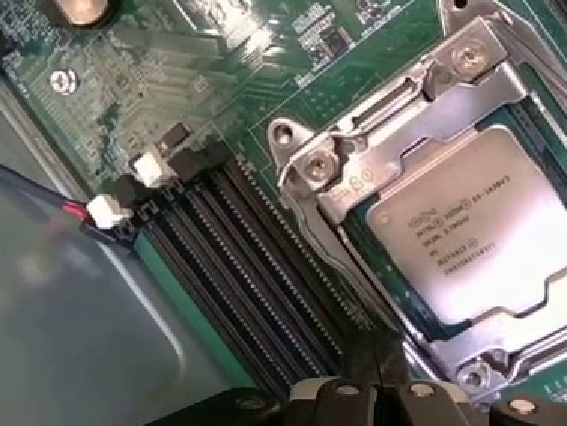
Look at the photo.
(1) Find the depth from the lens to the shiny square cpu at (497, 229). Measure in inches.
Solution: 5.6 in
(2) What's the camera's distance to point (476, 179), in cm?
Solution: 14.1 cm
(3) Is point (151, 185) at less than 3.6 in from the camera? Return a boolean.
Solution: False
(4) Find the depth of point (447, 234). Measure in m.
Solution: 0.147 m
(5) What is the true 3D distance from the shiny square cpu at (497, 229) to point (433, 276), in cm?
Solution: 2.0 cm
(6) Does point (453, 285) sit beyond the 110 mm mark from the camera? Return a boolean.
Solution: True
